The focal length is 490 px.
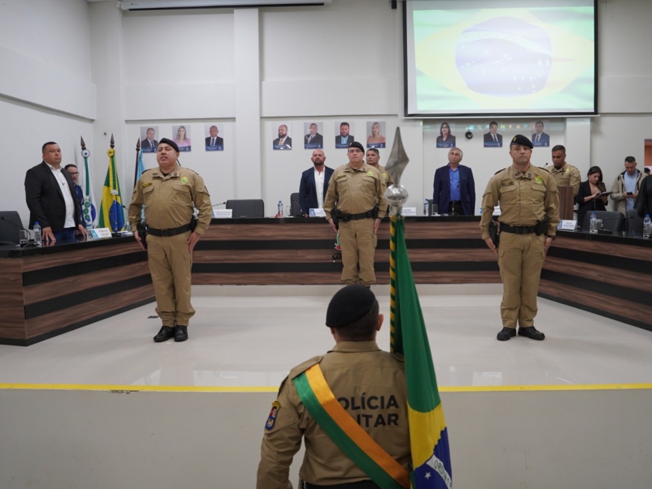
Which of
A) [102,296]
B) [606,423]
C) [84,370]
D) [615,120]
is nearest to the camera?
[606,423]

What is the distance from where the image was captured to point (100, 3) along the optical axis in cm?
838

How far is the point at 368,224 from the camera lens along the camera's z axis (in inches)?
197

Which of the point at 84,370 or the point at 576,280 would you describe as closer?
the point at 84,370

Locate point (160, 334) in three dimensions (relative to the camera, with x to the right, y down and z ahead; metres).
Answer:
(-1.32, 0.72, 3.93)

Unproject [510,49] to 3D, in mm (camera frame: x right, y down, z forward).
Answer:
(3001, -3168, 7892)

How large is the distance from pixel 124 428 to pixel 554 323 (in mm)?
3515

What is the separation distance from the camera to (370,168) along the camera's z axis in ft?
16.3

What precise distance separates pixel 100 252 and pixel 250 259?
1.72 meters

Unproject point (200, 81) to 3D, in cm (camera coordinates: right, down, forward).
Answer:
(-214, -279, 843)

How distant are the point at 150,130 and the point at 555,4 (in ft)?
23.1

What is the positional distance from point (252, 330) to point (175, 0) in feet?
20.9

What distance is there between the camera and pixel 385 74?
8.24m

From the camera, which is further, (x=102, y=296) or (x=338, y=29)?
(x=338, y=29)

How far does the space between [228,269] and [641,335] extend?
425cm

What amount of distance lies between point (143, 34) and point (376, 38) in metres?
4.01

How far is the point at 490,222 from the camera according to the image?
3.91 m

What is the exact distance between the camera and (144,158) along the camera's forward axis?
8603mm

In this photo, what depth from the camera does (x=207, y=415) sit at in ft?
8.50

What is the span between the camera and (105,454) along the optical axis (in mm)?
2588

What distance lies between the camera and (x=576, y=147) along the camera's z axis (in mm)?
8015

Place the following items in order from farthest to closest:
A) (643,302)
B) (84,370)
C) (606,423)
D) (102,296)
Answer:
(102,296) → (643,302) → (84,370) → (606,423)
